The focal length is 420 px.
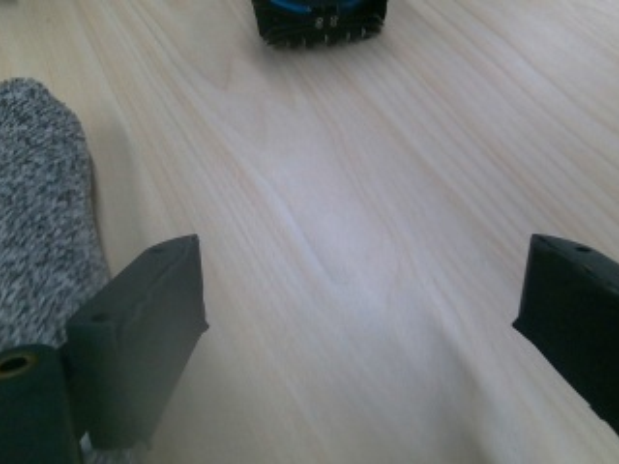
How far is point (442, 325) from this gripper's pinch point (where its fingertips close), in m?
0.049

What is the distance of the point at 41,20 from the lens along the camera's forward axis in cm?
24.5

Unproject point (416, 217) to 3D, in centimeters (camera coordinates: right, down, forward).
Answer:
(4.1, -0.6, 16.1)

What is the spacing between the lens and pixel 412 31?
0.214m

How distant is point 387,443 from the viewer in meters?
0.124

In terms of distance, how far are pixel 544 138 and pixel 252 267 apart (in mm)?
133

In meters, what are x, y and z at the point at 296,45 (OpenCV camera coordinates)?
(-0.006, -0.095, 0.215)

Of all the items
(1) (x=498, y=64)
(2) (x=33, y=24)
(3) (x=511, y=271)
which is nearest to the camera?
(3) (x=511, y=271)

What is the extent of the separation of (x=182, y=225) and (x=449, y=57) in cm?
14.9

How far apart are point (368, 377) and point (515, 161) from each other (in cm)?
10.7

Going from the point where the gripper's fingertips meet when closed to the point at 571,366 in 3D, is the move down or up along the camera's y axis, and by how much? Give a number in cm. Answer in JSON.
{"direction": "down", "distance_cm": 2.0}

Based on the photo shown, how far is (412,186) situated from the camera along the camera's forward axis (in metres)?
0.168

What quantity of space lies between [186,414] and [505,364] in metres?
0.102

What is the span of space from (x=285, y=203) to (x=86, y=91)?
0.125 m

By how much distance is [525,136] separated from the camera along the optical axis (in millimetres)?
176

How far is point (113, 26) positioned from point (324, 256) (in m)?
0.187

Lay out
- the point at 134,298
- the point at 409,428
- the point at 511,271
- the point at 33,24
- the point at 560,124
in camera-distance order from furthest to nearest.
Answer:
the point at 33,24, the point at 560,124, the point at 511,271, the point at 409,428, the point at 134,298

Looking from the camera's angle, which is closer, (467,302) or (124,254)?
(467,302)

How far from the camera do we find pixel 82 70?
22.0 cm

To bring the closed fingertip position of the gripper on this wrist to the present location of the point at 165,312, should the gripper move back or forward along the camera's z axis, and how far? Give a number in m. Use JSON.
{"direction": "back", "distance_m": 0.034}

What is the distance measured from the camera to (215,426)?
131mm

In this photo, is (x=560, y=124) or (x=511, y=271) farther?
(x=560, y=124)

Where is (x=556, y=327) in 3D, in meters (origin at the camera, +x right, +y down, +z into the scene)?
(0.050, 0.020, 0.084)

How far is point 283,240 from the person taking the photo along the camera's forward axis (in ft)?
0.526

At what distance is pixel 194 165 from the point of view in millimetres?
182

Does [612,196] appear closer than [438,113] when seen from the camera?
Yes

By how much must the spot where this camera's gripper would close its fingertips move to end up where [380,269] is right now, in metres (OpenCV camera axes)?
(0.013, 0.007, 0.039)
